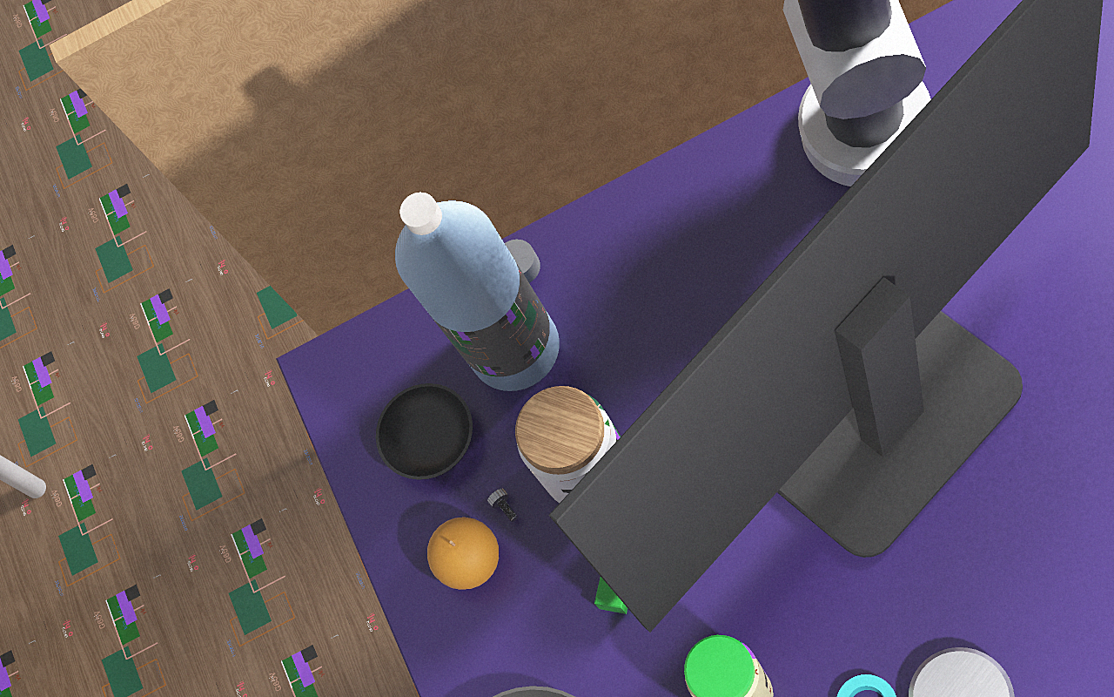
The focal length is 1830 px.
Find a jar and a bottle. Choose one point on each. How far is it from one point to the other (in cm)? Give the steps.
Jar: pixel (725, 670), depth: about 145.2 cm
Bottle: pixel (475, 292), depth: about 150.9 cm
Offset across the image: about 36.2 cm
Depth offset = 150.9 - 145.2 = 5.7 cm
Total distance = sqrt(offset across the image^2 + depth offset^2) = sqrt(36.2^2 + 5.7^2) = 36.6 cm
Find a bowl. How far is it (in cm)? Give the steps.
Location: (424, 431)
Opposite edges: (376, 431), (472, 431)
Size in pixels = 472 - 376 = 96 px
Real size: about 9.0 cm
Depth = focal length * real size / size in pixels = 1830 * 9.0 / 96 = 171.6 cm
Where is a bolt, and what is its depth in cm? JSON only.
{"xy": [501, 503], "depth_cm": 166.4}
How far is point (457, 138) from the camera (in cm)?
193.3
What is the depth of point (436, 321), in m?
1.578
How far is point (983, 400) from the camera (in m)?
1.600
